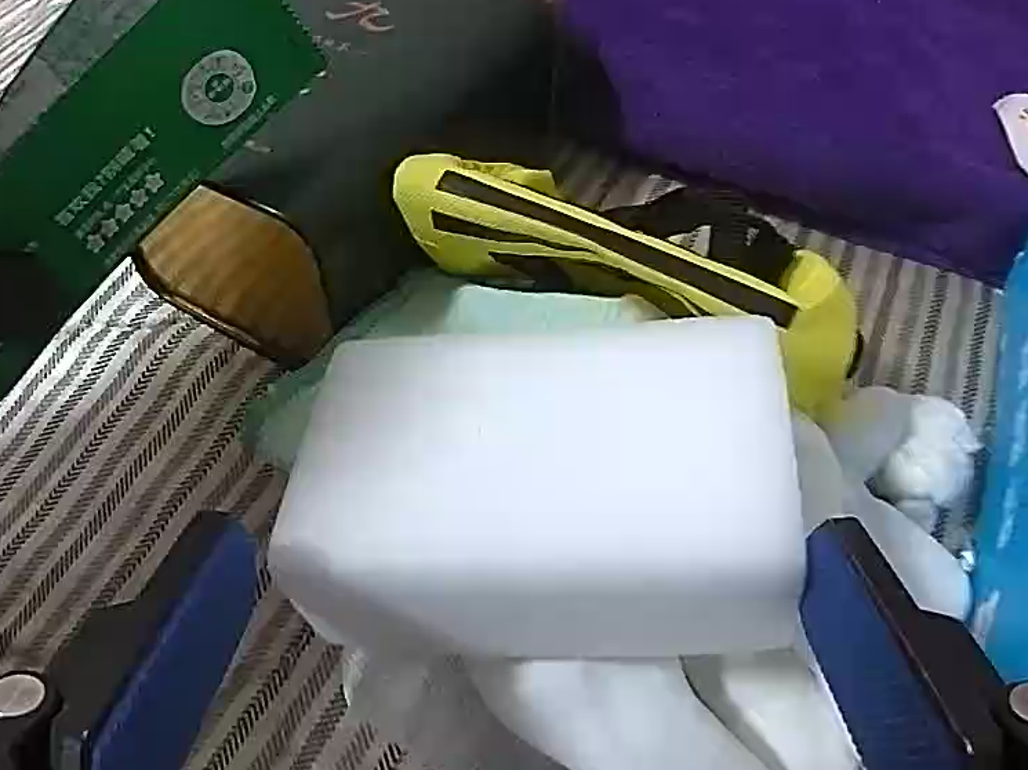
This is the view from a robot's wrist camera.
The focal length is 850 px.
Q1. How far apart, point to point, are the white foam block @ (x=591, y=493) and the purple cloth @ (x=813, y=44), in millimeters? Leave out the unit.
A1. 259

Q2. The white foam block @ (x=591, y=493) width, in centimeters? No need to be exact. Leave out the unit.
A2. 5

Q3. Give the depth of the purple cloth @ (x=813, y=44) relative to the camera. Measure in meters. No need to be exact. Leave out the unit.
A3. 0.32

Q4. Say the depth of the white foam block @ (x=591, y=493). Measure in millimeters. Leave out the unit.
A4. 121

